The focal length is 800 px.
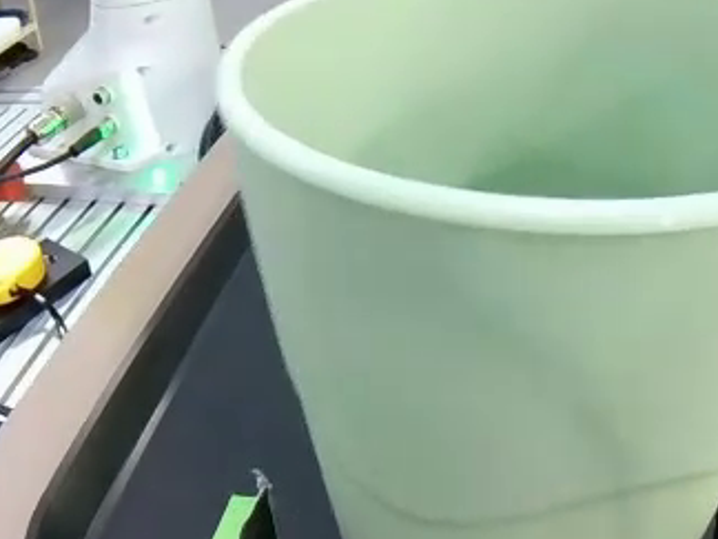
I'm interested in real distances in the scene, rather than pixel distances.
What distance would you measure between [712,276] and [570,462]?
31mm

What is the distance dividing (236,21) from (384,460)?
3.289m

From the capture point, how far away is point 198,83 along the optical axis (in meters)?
0.686

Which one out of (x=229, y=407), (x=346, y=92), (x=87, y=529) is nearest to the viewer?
(x=346, y=92)

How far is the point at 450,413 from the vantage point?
89mm

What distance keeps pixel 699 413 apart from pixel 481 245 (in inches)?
1.48

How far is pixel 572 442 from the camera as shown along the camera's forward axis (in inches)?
3.44

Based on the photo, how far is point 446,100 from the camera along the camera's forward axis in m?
0.144

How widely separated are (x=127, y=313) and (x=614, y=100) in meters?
0.238

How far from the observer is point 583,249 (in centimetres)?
6.8

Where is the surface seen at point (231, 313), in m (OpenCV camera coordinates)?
(-0.051, 0.017, 0.316)

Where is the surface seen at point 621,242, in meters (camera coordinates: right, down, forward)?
(0.023, -0.002, 0.068)

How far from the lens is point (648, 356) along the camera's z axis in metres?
0.077

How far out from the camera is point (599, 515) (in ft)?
0.324

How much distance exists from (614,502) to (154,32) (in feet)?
2.068

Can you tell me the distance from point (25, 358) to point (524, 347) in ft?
1.699

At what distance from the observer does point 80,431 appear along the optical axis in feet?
0.833

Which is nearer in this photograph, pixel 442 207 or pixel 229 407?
pixel 442 207

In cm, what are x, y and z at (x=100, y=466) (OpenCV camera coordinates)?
(-8.5, 6.3, 24.9)

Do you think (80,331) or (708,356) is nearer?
(708,356)

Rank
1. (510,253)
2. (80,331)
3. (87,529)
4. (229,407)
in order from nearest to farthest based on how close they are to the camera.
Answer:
1. (510,253)
2. (87,529)
3. (229,407)
4. (80,331)

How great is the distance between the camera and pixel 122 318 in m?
0.322

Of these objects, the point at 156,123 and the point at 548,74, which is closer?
the point at 548,74
